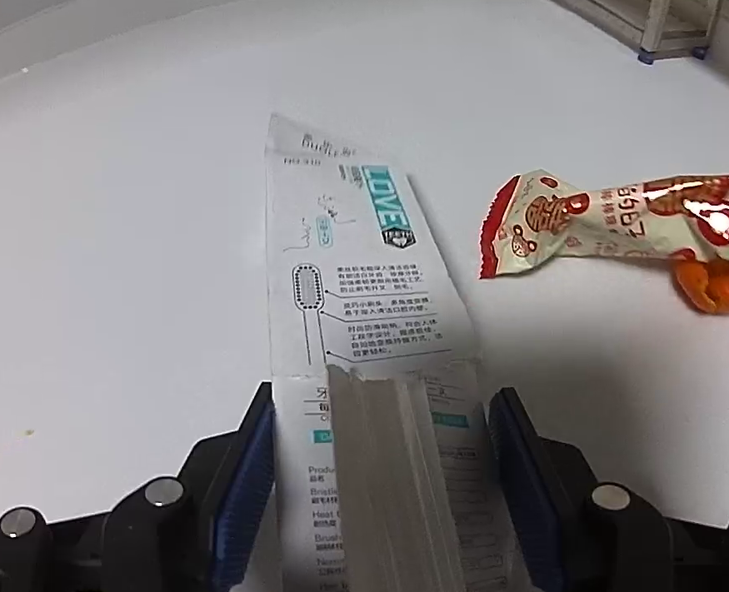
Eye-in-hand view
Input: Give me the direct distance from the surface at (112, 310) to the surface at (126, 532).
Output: approx 129 mm
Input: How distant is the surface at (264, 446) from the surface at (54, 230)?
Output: roughly 173 mm
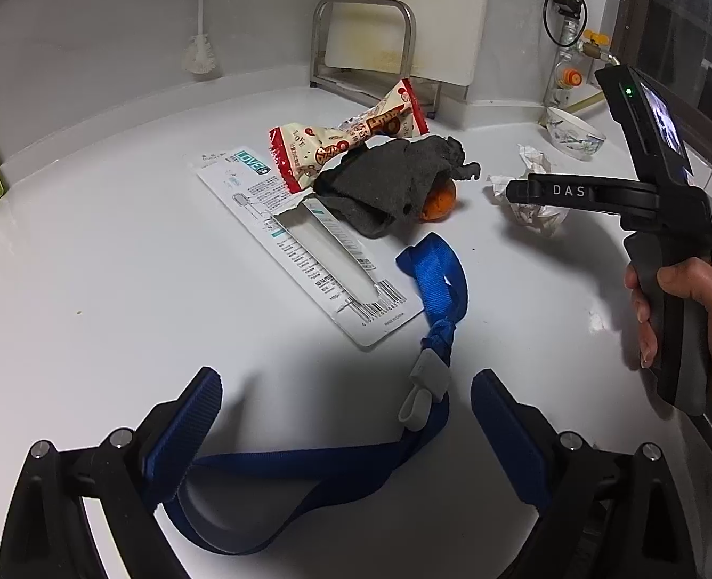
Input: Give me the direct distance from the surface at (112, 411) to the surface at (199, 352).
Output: approx 58 mm
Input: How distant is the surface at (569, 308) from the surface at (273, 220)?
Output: roughly 213 mm
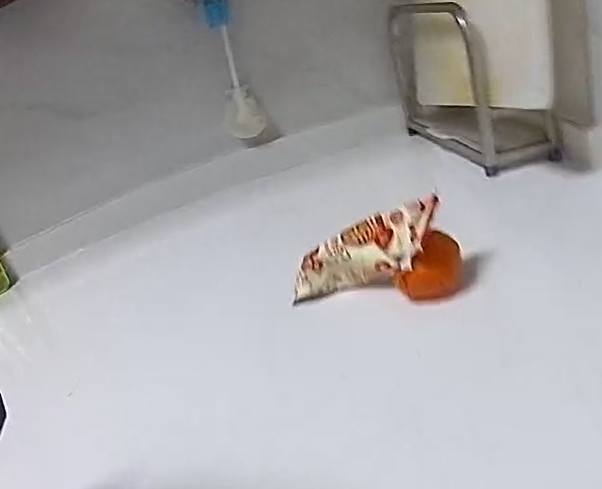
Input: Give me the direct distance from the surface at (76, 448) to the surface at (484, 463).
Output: approx 244 mm
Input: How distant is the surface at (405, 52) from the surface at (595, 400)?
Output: roughly 529 mm
